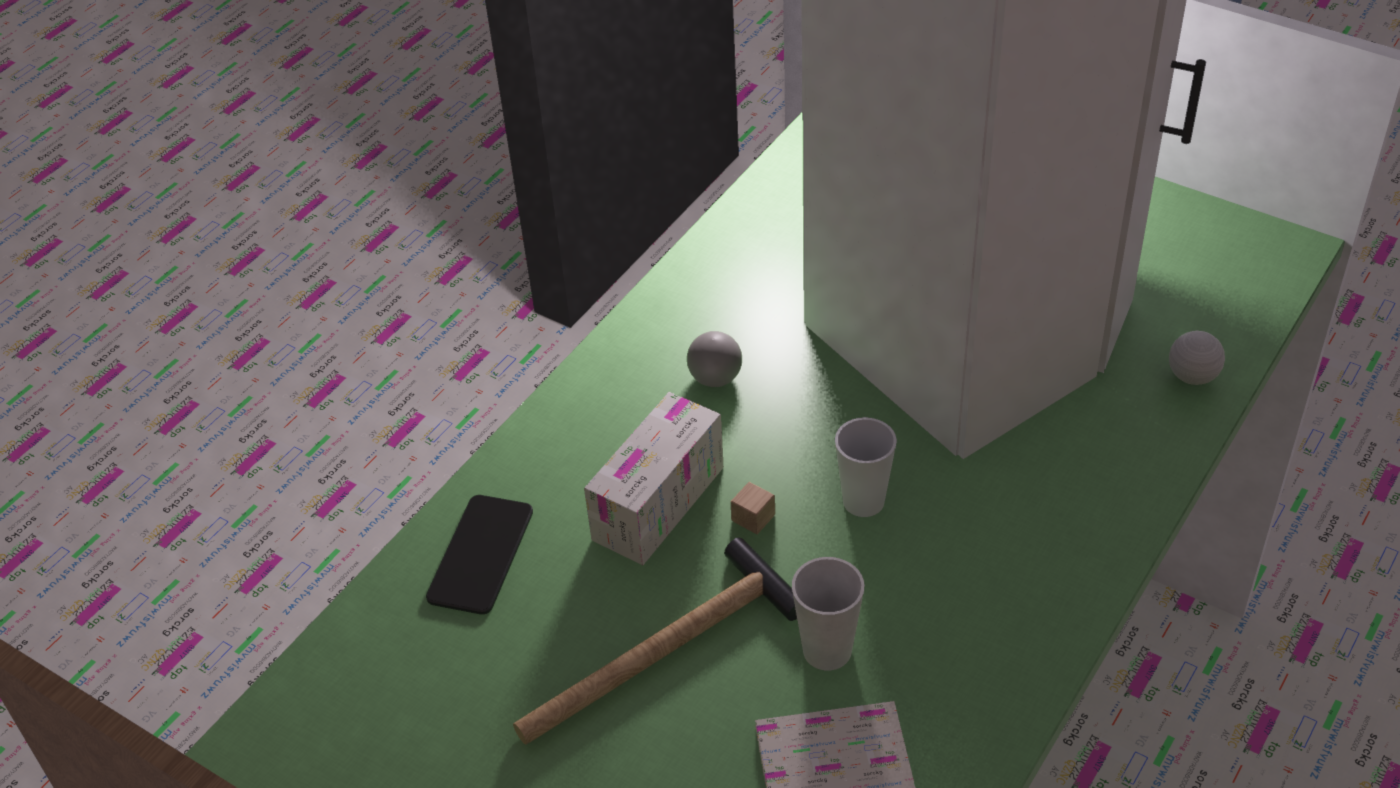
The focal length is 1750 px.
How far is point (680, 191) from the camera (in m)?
3.49
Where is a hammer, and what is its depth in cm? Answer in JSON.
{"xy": [667, 639], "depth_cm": 181.5}
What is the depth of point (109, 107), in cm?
388.0
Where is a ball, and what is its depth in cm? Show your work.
Position in the image: (714, 359)
Endpoints: (686, 359), (742, 359)
Apparent span = 742 - 686 = 56 px
Physical span ≈ 6.6 cm
Depth = focal length × physical span / apparent span = 1750 × 6.6 / 56 = 206.2 cm
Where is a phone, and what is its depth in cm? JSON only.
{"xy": [480, 554], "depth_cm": 192.5}
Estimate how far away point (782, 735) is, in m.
1.74
